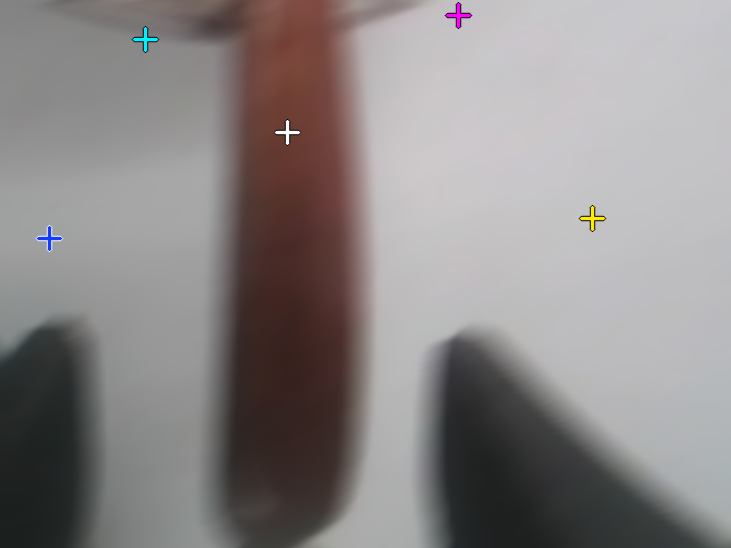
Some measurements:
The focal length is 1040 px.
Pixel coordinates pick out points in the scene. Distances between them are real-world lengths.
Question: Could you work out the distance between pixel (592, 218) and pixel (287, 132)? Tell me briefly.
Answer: I get 171 millimeters.

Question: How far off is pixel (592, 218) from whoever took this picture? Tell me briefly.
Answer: Looks like 267 millimeters.

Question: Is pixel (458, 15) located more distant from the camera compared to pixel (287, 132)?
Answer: Yes.

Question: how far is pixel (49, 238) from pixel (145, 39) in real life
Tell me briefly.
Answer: Approximately 38 millimeters.

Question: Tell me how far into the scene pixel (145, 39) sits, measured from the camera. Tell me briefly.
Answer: Maybe 173 millimeters.

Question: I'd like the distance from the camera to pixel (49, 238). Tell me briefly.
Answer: About 172 millimeters from the camera.

